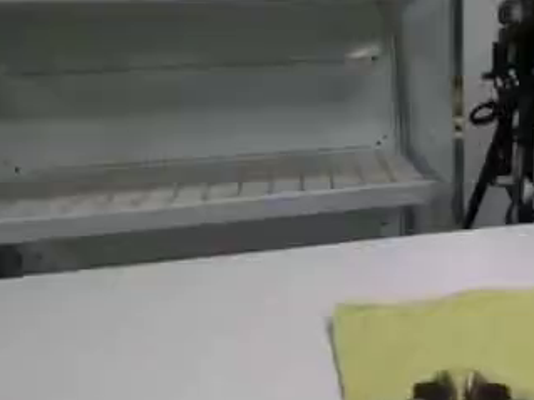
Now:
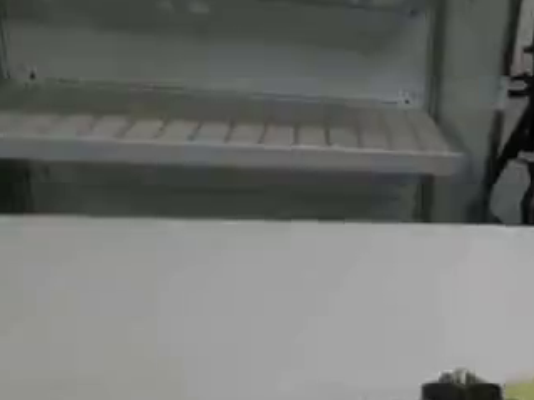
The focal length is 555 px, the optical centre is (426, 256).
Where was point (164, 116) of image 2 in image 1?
[144, 187]
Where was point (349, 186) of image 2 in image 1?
[334, 233]
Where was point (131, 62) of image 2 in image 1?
[111, 143]
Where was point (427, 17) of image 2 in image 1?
[388, 61]
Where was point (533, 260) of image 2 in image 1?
[492, 258]
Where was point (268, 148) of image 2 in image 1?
[244, 201]
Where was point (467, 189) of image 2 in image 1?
[446, 216]
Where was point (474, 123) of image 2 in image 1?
[441, 149]
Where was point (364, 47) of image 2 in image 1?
[331, 98]
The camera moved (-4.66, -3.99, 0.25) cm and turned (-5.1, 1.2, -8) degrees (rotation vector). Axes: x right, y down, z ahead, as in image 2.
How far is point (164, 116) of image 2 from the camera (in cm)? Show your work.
Same point in image 1: (144, 187)
Lens distortion: small
Corrected for the turn = (144, 187) rotated by (5.1, -1.2, 8) degrees = (140, 94)
Disparity in x = 140 - 164 = -24 px
Pixels from centre = 140 - 426 = -286 px
Depth = (focal length * move right - pixels from centre * move ahead) / disparity = (555 * (-4.66) - (-286) * 0.25) / (-24) = (-2586.3 - (-71.5)) / (-24) = -2514.8 / (-24) = 104.8 cm
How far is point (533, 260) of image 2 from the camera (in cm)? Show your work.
Same point in image 1: (492, 258)
Lens distortion: small
Corrected for the turn = (492, 258) rotated by (5.1, -1.2, 8) degrees = (483, 217)
Disparity in x = 483 - 533 = -50 px
Pixels from centre = 483 - 426 = 57 px
Depth = (focal length * move right - pixels from centre * move ahead) / disparity = (555 * (-4.66) - 57 * 0.25) / (-50) = (-2586.3 - 14.25) / (-50) = -2600.55 / (-50) = 52.0 cm
